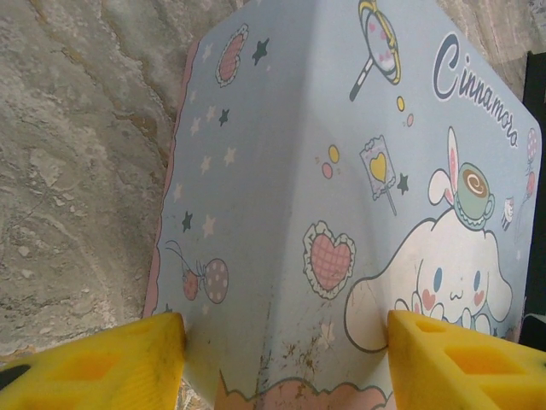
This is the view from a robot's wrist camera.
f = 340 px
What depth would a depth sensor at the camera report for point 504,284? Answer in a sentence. It's 14.3 cm away.
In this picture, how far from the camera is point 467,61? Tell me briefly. About 11.2 cm from the camera.
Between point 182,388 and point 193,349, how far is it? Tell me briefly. Just about 6.1 cm.
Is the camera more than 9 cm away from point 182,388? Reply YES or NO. YES
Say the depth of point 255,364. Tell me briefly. Around 6.8 cm.
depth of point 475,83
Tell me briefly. Looks like 11.7 cm.
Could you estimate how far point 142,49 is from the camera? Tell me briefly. About 11.8 cm.
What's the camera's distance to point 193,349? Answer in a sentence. It's roughly 8.8 cm from the lens.
